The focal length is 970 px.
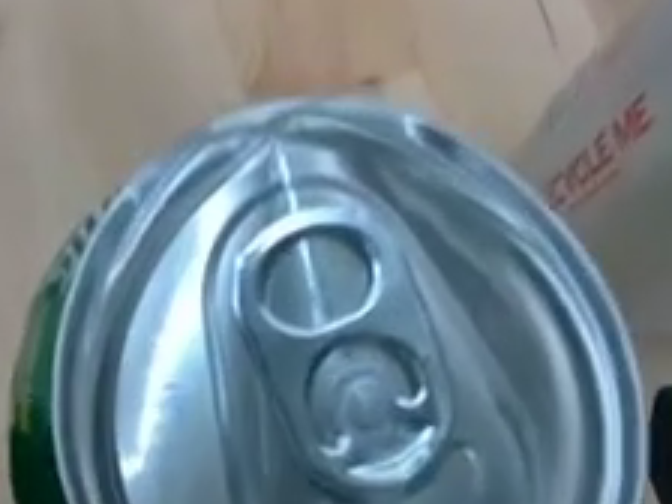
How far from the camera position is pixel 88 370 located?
7.9cm

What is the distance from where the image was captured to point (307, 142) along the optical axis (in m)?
0.087

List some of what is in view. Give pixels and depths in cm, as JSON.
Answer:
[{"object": "green can", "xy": [334, 430], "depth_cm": 8.2}]

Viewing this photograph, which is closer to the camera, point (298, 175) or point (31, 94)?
point (298, 175)

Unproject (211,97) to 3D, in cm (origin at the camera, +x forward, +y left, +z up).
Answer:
(22.2, 2.9, 3.6)

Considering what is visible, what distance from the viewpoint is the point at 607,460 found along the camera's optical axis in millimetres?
85

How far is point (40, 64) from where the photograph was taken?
21.8 cm

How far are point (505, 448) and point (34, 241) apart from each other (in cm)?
14.6

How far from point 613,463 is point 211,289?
37 millimetres

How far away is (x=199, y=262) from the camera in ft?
0.273

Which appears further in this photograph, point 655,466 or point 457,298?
point 655,466

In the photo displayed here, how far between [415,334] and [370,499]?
0.57 inches

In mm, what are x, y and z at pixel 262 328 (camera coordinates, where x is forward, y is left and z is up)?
(82, 6, -6)

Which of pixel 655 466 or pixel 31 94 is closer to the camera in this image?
pixel 655 466

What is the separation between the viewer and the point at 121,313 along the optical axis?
0.081 metres

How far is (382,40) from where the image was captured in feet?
0.769

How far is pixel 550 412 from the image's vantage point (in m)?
0.085

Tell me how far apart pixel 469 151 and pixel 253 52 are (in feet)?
0.478
